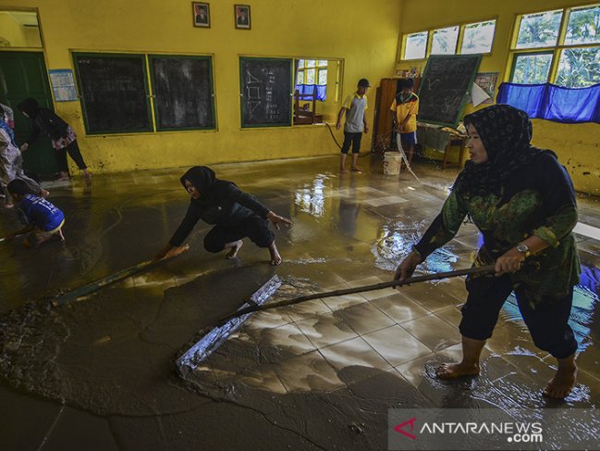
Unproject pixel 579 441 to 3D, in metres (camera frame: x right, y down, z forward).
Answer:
(1.53, 1.18, 2.17)

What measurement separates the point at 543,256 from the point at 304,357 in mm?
1619

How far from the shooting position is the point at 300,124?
10.2 meters

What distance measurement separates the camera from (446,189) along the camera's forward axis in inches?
293

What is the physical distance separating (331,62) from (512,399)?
38.0 ft

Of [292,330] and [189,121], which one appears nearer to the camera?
[292,330]

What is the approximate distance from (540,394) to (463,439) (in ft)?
2.24

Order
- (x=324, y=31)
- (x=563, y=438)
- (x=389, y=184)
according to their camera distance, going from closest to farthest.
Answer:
(x=563, y=438), (x=389, y=184), (x=324, y=31)

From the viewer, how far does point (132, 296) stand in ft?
11.4

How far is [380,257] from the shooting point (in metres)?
4.42

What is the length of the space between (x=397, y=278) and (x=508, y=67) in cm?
750

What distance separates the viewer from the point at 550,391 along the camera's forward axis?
7.96ft

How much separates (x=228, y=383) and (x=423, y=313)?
1.75 metres

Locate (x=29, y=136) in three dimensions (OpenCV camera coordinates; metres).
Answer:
(-5.25, -1.72, 7.23)

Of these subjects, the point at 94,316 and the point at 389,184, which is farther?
the point at 389,184

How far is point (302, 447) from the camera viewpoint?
2.08 m

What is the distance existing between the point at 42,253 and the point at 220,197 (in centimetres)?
239

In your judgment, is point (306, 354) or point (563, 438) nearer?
point (563, 438)

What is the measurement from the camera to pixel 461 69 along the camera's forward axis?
870cm

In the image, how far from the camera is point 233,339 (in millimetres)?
2905

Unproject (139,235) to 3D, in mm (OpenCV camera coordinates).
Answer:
(-2091, 132, 4904)

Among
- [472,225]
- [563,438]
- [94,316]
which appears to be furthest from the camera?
[472,225]

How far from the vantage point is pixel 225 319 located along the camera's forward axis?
2.95 meters
